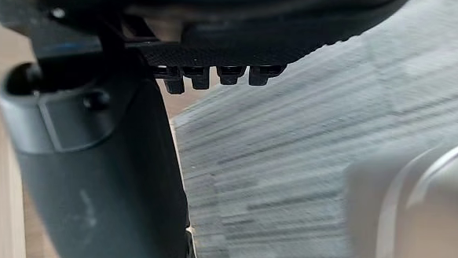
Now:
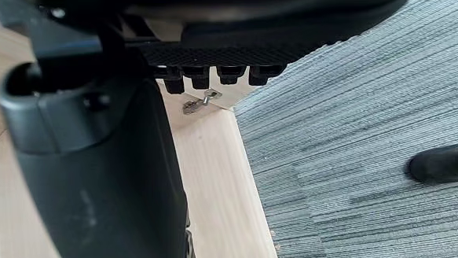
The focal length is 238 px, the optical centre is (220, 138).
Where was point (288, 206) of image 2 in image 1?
[205, 208]
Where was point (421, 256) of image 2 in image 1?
[289, 257]
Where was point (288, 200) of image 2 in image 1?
[206, 204]
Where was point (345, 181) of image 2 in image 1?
[245, 191]
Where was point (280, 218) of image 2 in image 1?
[199, 218]
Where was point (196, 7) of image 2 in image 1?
on the gripper
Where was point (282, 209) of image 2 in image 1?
[201, 211]
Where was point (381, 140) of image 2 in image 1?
[272, 160]
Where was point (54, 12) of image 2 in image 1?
on the gripper
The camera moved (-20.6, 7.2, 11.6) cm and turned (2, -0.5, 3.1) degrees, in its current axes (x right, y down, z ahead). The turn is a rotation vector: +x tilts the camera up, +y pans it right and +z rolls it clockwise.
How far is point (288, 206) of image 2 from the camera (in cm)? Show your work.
Match in image 1: (205, 208)
Lens distortion: small
Corrected for the turn = (205, 208) rotated by (-2, 0.5, -3.1) degrees = (211, 218)
Shift in x = 211 - 288 = -77 px
Pixels from centre = 211 - 220 = -9 px
Depth = (focal length * move right - pixels from centre * move ahead) / shift = (238 * (-20.6) - (-9) * 11.6) / (-77) = (-4902.8 - (-104.4)) / (-77) = -4798.4 / (-77) = 62.3 cm
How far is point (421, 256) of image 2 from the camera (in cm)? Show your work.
Match in image 1: (289, 257)
Lens distortion: small
Corrected for the turn = (289, 257) rotated by (-2, 0.5, -3.1) degrees = (299, 264)
Shift in x = 299 - 421 = -122 px
Pixels from centre = 299 - 220 = 79 px
Depth = (focal length * move right - pixels from centre * move ahead) / shift = (238 * (-20.6) - 79 * 11.6) / (-122) = (-4902.8 - 916.4) / (-122) = -5819.2 / (-122) = 47.7 cm
